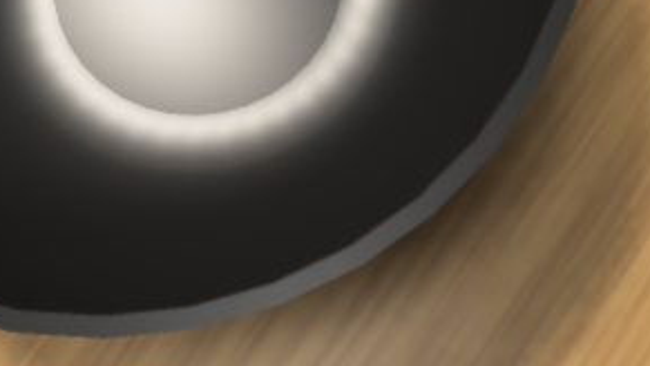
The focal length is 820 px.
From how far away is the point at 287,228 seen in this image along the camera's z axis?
0.450ft

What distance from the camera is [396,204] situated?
0.401 ft

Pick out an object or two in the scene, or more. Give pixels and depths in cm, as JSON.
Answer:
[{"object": "bowl", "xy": [141, 72], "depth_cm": 16.1}]

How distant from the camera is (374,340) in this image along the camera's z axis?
14.8 centimetres

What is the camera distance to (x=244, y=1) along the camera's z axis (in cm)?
16.1

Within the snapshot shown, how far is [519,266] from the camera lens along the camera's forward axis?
0.481 feet
